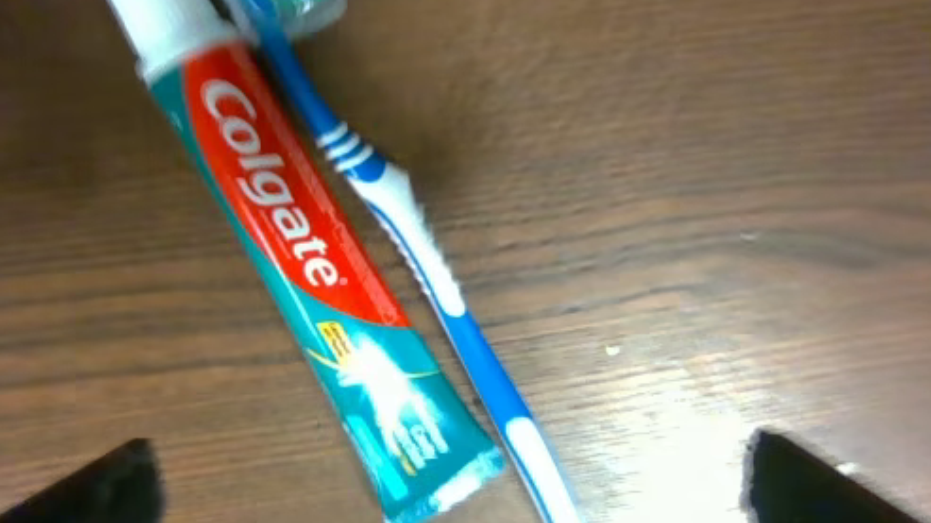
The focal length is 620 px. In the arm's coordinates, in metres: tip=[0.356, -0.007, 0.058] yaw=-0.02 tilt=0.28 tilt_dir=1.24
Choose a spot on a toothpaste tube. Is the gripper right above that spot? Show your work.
Toothpaste tube: at (427, 450)
Where the gripper would land: (414, 363)
Offset right in the image ≈ 0.003 m
Offset up in the image ≈ -0.022 m
Image right, in the arm's axes = (cos(yaw), sin(yaw)) = (cos(-0.02), sin(-0.02)) = (1.000, -0.020)
Image up, in the arm's axes = (-sin(yaw), cos(yaw)) = (0.020, 1.000)
Move = offset right × image right + offset up × image up = 0.003 × (1.000, -0.020) + (-0.022) × (0.020, 1.000) = (0.003, -0.022) m
Goal = tip + move = (0.356, -0.007) + (0.003, -0.022) = (0.359, -0.029) m
Distance to move = √(0.003² + (-0.022)²) = 0.022 m
Lined up (within 0.02 m)? 0.022 ≥ 0.02, so no
